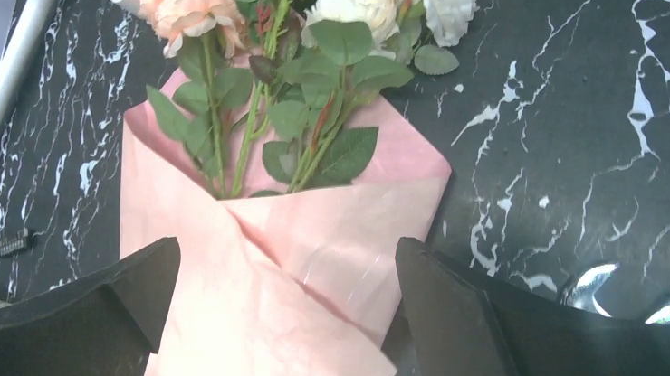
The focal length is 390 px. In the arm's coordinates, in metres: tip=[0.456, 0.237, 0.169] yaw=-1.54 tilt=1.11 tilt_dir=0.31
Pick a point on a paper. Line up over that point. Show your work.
Paper: at (287, 294)
Where the gripper would land: (374, 249)
Offset right in the image ~ -0.061 m
Offset up in the image ~ -0.029 m
Image right, in the arm's axes = (cos(yaw), sin(yaw)) = (cos(-1.54), sin(-1.54)) = (0.031, -1.000)
Image up, in the arm's axes = (-sin(yaw), cos(yaw)) = (1.000, 0.031)
Move = offset right * image right + offset up * image up = -0.061 * (0.031, -1.000) + (-0.029) * (1.000, 0.031) = (-0.031, 0.060) m
New position = tip + move = (0.456, 0.237) + (-0.031, 0.060) = (0.425, 0.297) m
Distance to move = sqrt((-0.031)**2 + 0.060**2) = 0.068 m
Lined up already (within 0.02 m)? 0.068 >= 0.02, so no
